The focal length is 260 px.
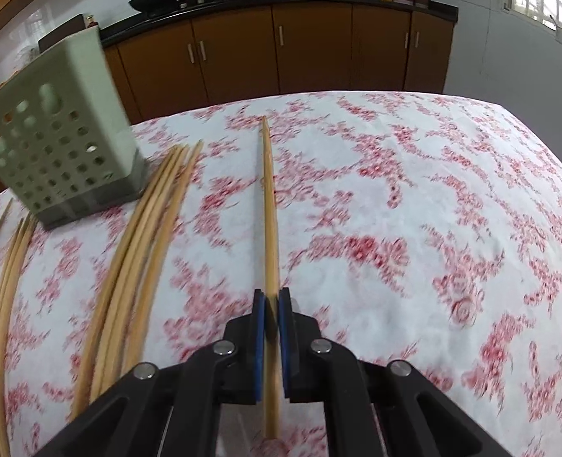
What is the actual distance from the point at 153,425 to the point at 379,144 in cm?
25.2

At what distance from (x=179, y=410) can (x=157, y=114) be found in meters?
1.456

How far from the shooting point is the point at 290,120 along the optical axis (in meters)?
0.253

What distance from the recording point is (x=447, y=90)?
1321 mm

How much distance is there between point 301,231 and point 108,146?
15.1 centimetres

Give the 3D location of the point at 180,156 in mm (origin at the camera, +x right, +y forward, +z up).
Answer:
(-92, 217, 66)

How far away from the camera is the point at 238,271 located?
14.5 cm

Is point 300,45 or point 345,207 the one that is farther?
point 300,45

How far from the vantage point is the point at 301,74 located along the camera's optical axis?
1.197 m

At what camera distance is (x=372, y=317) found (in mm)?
122

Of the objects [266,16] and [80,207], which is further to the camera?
[266,16]

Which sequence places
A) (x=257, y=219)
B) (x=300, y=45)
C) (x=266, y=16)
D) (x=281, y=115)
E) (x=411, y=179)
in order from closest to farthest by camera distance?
1. (x=257, y=219)
2. (x=411, y=179)
3. (x=281, y=115)
4. (x=266, y=16)
5. (x=300, y=45)

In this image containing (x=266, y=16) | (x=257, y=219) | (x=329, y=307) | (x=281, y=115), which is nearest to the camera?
(x=329, y=307)

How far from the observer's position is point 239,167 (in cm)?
20.6

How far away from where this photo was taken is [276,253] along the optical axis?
0.149 metres

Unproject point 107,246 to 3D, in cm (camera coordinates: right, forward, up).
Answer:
(-13.0, 16.1, -1.3)

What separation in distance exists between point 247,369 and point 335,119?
25.1cm

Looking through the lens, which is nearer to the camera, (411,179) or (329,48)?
(411,179)

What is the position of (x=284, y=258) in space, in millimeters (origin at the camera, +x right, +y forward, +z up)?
(2, 149, -17)

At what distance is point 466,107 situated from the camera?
29.9 centimetres

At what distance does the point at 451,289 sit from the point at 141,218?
0.214 metres

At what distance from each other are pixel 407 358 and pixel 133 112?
4.892 feet

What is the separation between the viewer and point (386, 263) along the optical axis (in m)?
0.142
